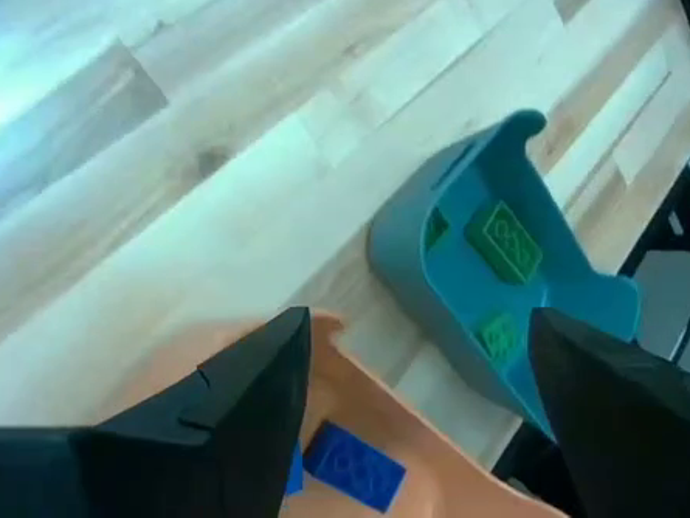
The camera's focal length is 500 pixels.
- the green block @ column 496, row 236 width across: 4.0 cm
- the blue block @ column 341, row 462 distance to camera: 29.4 cm
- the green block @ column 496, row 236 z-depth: 37.8 cm
